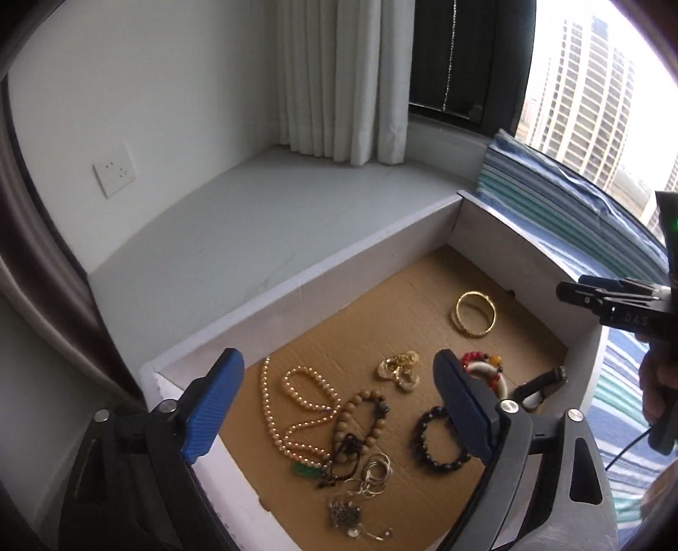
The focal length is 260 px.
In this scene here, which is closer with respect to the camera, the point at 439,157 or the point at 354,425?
the point at 354,425

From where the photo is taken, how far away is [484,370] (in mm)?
265

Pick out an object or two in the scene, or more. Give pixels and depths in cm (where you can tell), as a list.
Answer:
- white box (296, 288): 24.6 cm
- wooden bead bracelet (364, 417)
- white curtain (339, 85): 48.1 cm
- gold bangle (475, 313)
- dark bead bracelet (438, 441)
- pearl necklace (297, 398)

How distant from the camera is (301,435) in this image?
0.236 meters

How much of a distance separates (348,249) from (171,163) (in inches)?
20.21

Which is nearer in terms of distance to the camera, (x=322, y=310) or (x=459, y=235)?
(x=322, y=310)

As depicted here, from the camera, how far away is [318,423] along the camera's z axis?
24.4 cm

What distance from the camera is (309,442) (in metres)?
0.231

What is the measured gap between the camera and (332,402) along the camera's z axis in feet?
0.853

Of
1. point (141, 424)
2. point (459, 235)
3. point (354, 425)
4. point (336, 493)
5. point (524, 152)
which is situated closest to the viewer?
point (141, 424)

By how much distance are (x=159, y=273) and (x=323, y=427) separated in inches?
14.92

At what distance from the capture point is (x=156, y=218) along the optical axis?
1.666 feet

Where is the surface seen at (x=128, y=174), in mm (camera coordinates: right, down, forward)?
(-454, -231, 399)

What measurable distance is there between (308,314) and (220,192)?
1.453 feet

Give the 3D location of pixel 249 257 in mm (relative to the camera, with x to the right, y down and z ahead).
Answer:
(-143, -38, 413)

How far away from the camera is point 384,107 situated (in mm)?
525

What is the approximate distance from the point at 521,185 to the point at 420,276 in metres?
0.408

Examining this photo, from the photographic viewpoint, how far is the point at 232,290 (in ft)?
1.210
